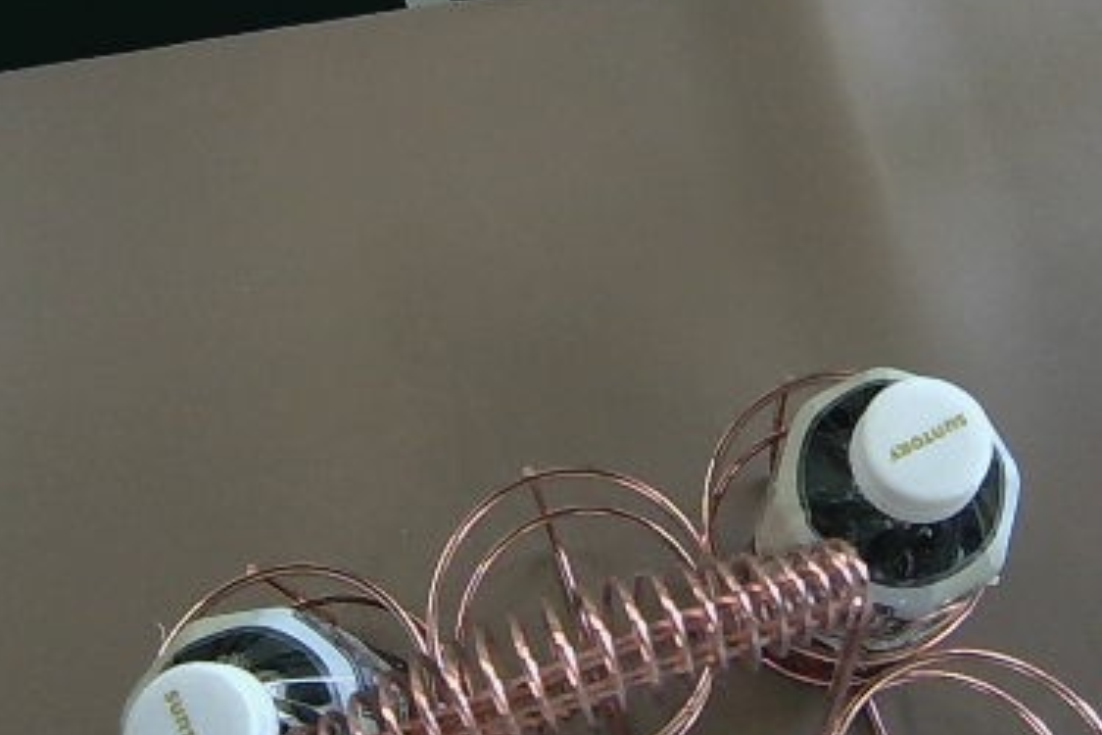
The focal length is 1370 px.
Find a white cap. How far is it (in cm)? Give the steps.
Location: (924, 436)
Opposite edges: (888, 515), (952, 386)
Apparent span = sqrt((952 - 888)^2 + (515 - 386)^2) = 144 px
True span ≈ 3.3 cm
Distance from the camera = focal length * true span / apparent span = 1370 * 3.3 / 144 = 31.4 cm
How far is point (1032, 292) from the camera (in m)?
0.550
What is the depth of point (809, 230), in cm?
56.8
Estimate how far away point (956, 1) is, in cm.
61.2
